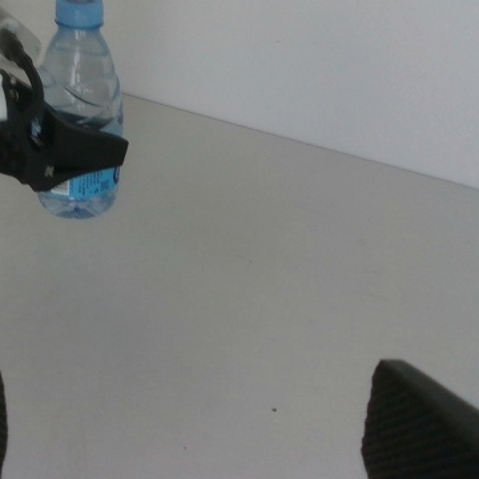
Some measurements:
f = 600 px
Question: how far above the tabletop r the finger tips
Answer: The drop is 27.1 centimetres.

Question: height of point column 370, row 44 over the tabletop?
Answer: It's 12.7 centimetres up.

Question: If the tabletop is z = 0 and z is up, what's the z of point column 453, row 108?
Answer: It's 8.0 centimetres up.

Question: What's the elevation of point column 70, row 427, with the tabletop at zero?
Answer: Its height is 0.0 centimetres.

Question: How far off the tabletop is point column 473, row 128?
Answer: Its height is 6.4 centimetres.

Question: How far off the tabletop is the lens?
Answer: It's 37.2 centimetres up.

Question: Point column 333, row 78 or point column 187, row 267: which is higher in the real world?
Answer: Point column 333, row 78 is higher.

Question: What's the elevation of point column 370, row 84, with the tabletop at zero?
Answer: Its height is 8.6 centimetres.

